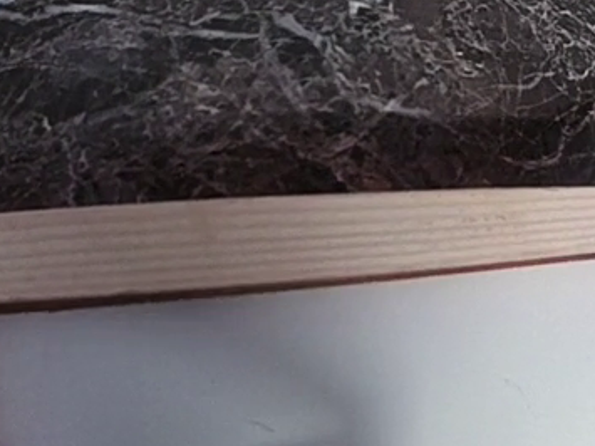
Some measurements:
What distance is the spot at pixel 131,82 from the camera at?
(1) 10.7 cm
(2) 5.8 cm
1
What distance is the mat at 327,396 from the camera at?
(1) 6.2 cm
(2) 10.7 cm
2
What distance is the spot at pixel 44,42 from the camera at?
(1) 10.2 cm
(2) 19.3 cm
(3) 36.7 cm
1
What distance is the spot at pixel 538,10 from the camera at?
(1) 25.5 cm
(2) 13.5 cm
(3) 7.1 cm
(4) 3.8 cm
2
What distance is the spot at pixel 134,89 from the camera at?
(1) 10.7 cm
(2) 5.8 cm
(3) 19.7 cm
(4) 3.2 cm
1
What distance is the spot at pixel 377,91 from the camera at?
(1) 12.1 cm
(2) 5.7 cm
1
